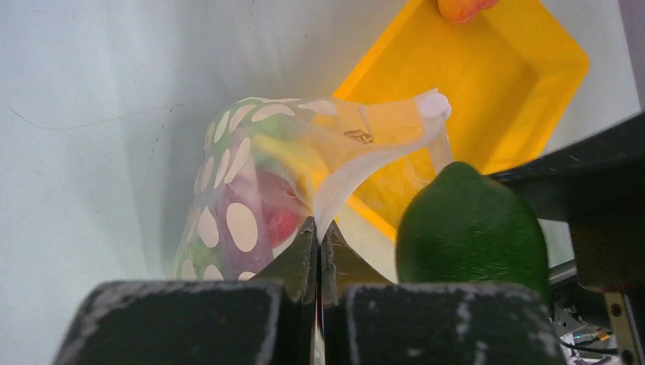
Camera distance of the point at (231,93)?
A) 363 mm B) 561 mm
A
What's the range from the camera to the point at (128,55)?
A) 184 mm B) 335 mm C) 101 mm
B
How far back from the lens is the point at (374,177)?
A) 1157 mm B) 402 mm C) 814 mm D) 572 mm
B
